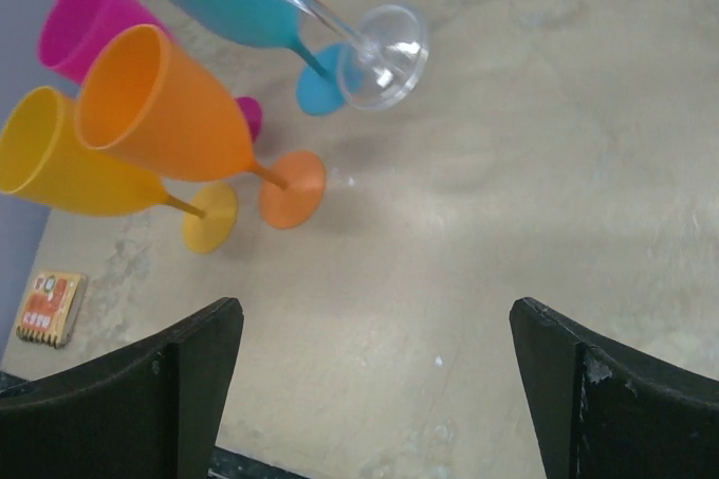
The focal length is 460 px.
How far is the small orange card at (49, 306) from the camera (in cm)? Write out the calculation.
True span ≈ 8.6 cm
Edge pixels: (39, 343), (60, 272)
Span in pixels = √((60 − 39)² + (343 − 272)²) = 74 px
Distance from the camera = focal length × true span / span in pixels = 460 × 8.6 / 74 = 53.5 cm
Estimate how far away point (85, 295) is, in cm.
52.6
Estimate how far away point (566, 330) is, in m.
0.112
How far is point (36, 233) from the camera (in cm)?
63.6
